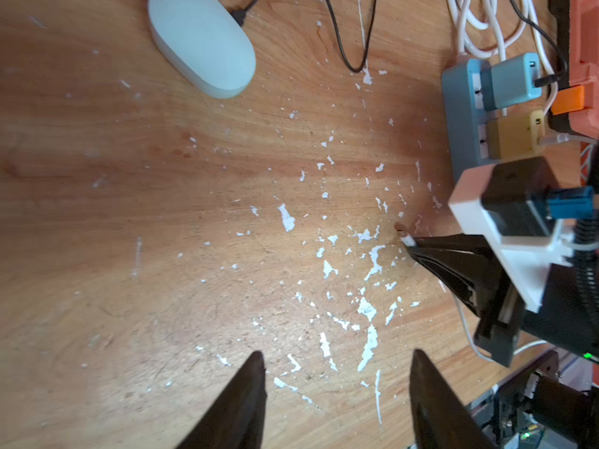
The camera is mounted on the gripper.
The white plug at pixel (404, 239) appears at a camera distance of 25.6 centimeters.
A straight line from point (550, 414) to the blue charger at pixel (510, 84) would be 42.1 centimeters long.
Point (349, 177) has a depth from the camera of 23.1 centimeters.
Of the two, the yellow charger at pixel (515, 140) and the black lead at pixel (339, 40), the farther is the yellow charger.
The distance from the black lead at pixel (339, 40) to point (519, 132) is 19.5 centimeters.
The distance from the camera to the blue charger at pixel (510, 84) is 23.2 centimeters.
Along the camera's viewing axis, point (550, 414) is 34.8 centimeters out.
